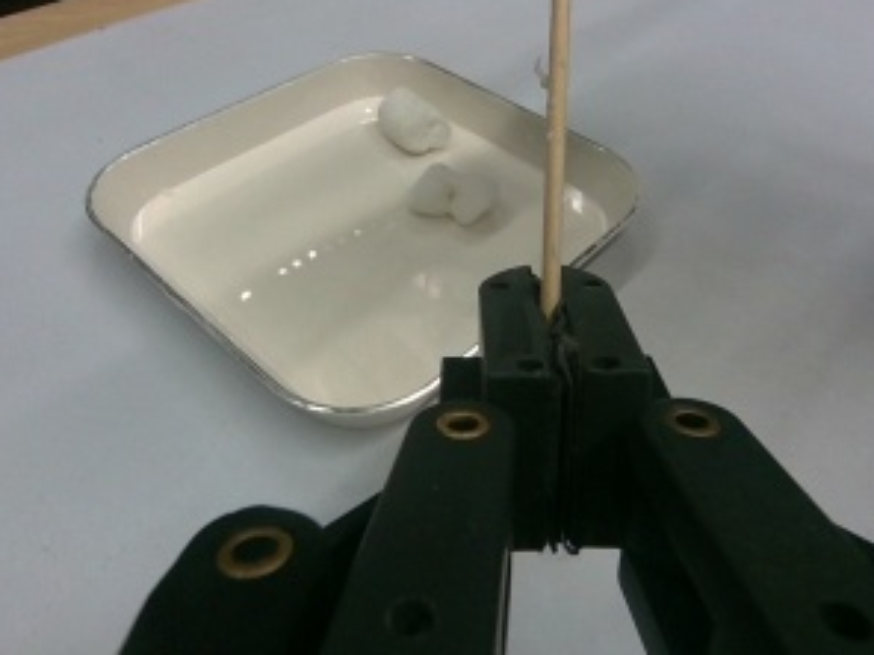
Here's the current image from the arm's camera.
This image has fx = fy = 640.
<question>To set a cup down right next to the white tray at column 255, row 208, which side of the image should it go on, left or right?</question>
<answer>Left</answer>
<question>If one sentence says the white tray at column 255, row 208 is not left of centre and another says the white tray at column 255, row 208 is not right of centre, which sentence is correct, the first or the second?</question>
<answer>The second</answer>
